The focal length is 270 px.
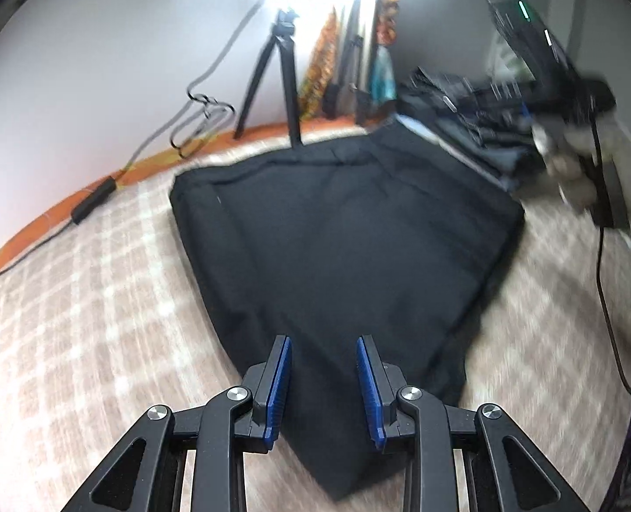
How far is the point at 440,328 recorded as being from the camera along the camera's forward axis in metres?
0.141

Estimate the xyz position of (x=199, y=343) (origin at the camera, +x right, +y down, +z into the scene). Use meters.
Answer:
(-0.068, 0.050, 0.140)

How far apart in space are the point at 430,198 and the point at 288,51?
243 mm

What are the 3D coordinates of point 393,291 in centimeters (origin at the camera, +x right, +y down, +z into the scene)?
(4.8, 2.2, 16.0)

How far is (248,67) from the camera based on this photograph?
29.5 centimetres

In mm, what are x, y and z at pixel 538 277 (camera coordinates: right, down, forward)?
(223, 18, 200)

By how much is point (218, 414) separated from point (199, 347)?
86mm

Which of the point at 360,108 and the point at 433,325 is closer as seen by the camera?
the point at 433,325

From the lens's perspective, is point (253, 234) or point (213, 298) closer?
point (213, 298)

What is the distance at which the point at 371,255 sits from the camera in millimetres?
181

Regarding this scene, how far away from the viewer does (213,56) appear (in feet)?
0.853

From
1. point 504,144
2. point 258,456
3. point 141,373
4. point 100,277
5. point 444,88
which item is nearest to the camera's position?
point 258,456

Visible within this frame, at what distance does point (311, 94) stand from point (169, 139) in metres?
0.236

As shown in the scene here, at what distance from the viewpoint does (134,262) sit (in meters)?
0.176

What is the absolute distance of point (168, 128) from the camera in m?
0.301

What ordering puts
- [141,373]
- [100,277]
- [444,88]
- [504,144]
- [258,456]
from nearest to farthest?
[258,456] → [141,373] → [100,277] → [504,144] → [444,88]

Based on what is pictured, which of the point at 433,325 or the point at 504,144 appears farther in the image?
the point at 504,144

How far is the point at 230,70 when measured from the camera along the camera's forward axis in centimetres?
28.6

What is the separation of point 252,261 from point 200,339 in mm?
59

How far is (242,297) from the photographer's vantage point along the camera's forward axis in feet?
0.483

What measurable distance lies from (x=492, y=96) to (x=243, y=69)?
0.305m

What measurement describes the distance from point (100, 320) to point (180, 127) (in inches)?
11.16

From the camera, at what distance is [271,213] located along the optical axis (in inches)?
8.01
